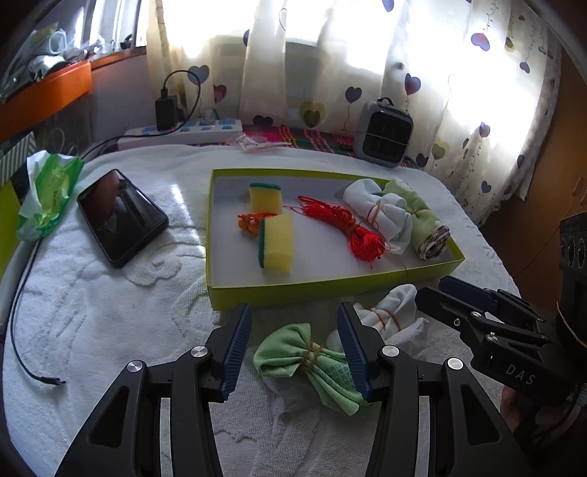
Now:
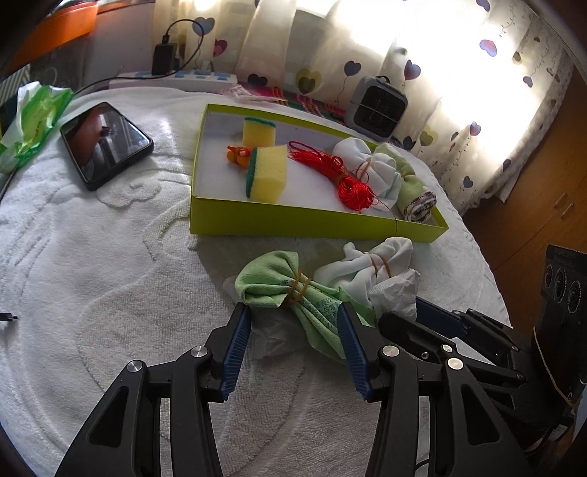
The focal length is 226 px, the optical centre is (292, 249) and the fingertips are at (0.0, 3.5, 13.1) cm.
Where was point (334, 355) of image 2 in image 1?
[343, 411]
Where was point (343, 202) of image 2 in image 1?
[355, 255]
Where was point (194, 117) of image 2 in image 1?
[203, 179]
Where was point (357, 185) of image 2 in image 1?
[367, 235]
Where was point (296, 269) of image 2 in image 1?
[308, 340]
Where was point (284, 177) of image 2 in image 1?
[293, 248]
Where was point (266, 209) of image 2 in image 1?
[277, 288]
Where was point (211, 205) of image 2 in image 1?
[227, 292]
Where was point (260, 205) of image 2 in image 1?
[270, 287]
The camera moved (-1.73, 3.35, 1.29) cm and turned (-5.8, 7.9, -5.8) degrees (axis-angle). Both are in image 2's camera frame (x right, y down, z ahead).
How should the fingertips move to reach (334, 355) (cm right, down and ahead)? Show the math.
Match in image 1: (343, 411)
Lens distortion: too large to triangulate
Estimated depth ~ 11.9 cm
Right of the camera ~ 2.4 cm
Down from the camera ~ 6.1 cm
From the fingertips = (right, down, depth) - fingertips = (2.4, 6.1, 11.9) - (0.0, 3.5, 13.1) = (2.4, 2.6, -1.2) cm
Between the fingers? no
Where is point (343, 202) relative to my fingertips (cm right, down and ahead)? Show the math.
Match in image 1: (355, 255)
Lens distortion: small
Without the rotation = (355, 255) rotated by (5.8, -7.9, 5.8) degrees = (323, 237)
Parallax in y = 237 - 202 = 35 px
Pixels from centre = 237 - 249 = -12 px
Depth = (focal length * move down - pixels from centre * move ahead) / parallax = (226 * 3.35 - (-12) * 1.29) / 35 = (757.1 - (-15.48)) / 35 = 772.58 / 35 = 22.1 cm
Right of the camera ~ 5.1 cm
Down from the camera ~ -4.8 cm
From the fingertips = (right, down, depth) - fingertips = (5.1, -4.8, 22.1) - (0.0, 3.5, 13.1) = (5.1, -8.3, 9.0) cm
Between the fingers? no
